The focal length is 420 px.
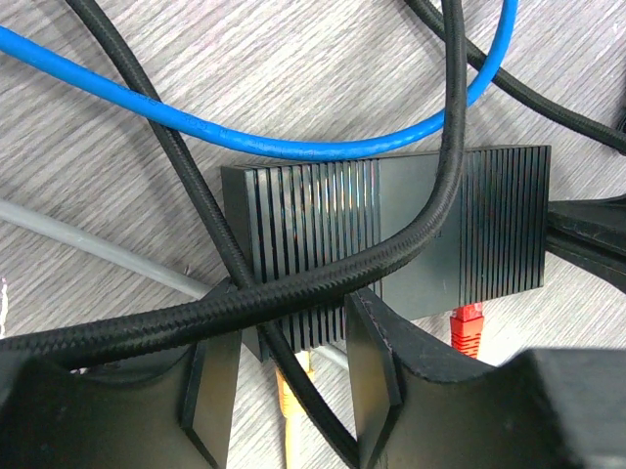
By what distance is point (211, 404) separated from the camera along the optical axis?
87mm

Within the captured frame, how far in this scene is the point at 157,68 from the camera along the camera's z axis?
0.143m

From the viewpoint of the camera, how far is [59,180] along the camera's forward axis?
0.448 ft

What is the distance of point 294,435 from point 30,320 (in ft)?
0.381

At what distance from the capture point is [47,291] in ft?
0.462

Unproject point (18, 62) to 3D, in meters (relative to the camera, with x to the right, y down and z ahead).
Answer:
(-0.091, -0.053, 0.127)

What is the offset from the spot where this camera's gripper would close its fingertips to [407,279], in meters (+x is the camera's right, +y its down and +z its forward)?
(0.043, -0.002, 0.012)

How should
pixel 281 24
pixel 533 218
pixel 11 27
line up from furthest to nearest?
pixel 533 218, pixel 281 24, pixel 11 27

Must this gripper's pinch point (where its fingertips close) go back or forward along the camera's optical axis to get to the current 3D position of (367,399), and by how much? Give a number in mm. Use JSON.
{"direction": "back", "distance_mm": 58}

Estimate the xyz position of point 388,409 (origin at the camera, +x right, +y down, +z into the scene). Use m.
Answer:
(0.012, 0.029, 0.070)

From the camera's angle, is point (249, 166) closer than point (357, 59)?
Yes

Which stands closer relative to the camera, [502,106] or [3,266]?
[3,266]

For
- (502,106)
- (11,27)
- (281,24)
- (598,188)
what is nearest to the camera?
(11,27)

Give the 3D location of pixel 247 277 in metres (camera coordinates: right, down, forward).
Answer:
(-0.020, 0.013, 0.129)

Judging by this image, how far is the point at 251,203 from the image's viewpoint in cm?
13.0

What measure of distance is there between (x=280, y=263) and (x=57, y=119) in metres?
0.086

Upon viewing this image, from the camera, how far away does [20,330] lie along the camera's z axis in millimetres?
140

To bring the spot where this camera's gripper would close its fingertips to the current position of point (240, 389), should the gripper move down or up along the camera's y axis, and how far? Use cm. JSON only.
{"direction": "down", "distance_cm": 4.6}

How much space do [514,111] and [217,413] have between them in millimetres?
193

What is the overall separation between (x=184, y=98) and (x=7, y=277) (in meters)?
0.084

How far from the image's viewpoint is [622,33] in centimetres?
22.7

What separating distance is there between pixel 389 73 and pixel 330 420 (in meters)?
0.136

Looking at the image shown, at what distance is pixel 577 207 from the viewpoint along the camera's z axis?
0.200 m

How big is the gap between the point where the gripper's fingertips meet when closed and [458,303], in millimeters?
72

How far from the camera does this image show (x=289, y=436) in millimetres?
186

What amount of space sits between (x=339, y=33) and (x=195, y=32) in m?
0.056

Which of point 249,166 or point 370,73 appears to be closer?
point 249,166
